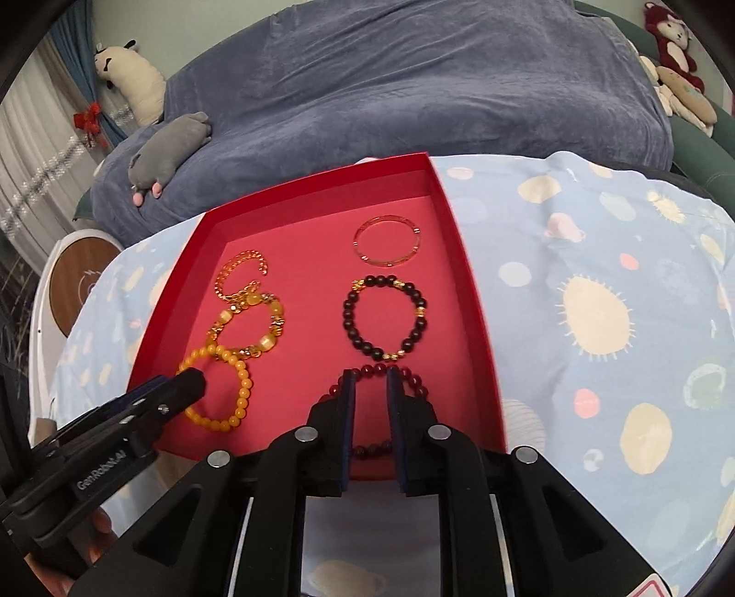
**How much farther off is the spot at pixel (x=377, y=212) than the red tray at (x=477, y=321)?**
132 mm

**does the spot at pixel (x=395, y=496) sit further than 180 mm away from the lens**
No

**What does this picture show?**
A black gripper reaches over an open tray of bracelets on a cloth-covered surface, with a covered sofa and soft toys behind it.

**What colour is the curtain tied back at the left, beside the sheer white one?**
Blue

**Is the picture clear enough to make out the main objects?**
Yes, fairly clear

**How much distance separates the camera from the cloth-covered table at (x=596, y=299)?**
153 mm

